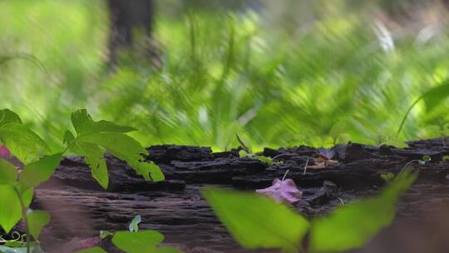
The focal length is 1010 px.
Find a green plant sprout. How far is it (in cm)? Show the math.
Pixel: (253, 156)
Edge pixels: (235, 135), (279, 165)
Size in pixels = √((279 - 235)² + (165 - 135)²) = 53 px
Actual size ≈ 4.5 cm
Distance = focal length × actual size / size in pixels = 1010 × 4.5 / 53 = 85.8 cm
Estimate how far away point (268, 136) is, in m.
1.13
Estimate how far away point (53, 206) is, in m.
0.69
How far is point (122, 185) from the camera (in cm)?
75.7
